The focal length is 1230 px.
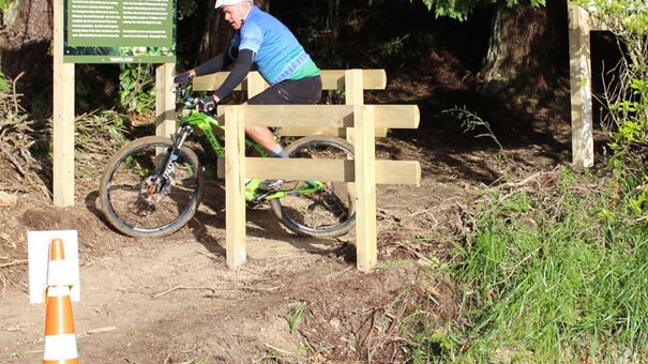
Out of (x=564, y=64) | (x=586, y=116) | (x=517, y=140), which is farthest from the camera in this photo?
(x=564, y=64)

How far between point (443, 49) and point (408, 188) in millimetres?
6100

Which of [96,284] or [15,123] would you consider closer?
[96,284]

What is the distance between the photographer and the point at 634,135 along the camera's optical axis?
28.8ft

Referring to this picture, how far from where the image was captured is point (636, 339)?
25.5ft

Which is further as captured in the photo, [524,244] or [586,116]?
[586,116]

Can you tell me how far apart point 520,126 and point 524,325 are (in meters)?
6.00

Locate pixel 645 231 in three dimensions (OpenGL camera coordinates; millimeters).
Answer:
(2251, -351, -8533)

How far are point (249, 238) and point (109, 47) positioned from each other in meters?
1.92

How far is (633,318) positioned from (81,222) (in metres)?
4.34

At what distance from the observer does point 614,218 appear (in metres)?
8.63

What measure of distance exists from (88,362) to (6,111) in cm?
414

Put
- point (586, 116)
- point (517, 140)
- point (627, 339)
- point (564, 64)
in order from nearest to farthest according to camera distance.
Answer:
point (627, 339) < point (586, 116) < point (517, 140) < point (564, 64)

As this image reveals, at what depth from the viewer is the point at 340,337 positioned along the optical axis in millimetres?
7898

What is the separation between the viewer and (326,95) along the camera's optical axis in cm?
1402

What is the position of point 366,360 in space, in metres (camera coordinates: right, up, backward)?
(0.27, -1.12, -7.77)

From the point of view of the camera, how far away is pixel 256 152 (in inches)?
375

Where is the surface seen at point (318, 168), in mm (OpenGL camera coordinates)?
(-36, 93, -8555)

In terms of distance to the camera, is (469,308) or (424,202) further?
(424,202)

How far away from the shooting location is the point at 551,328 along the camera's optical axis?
7.70 metres

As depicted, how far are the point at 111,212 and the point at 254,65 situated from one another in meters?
1.58

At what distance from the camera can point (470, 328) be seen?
7856mm

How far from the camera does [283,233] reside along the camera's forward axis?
32.4ft
